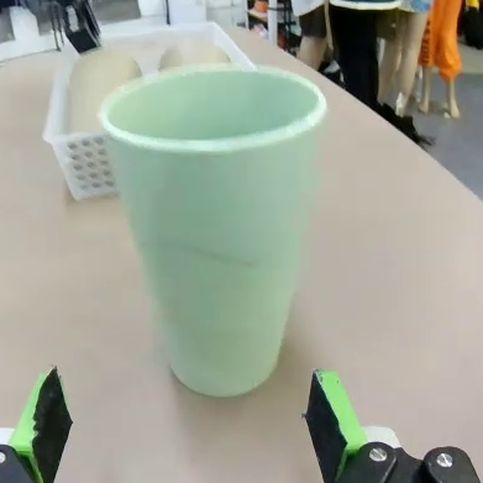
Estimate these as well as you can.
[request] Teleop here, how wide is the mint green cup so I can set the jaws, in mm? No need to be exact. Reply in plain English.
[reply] 71 mm wide.
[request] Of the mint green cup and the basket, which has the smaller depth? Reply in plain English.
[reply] The mint green cup is closer to the camera.
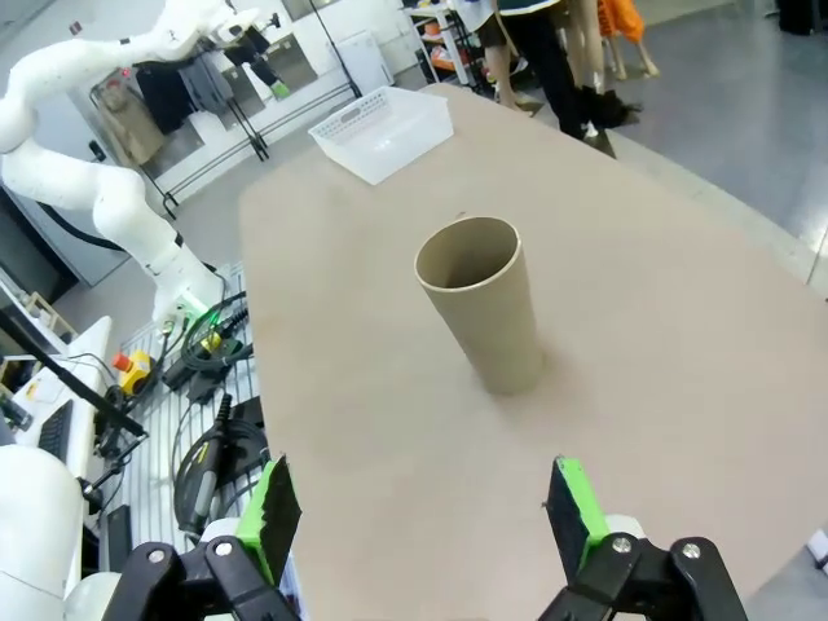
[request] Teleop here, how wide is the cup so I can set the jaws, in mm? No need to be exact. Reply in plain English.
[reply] 72 mm wide.
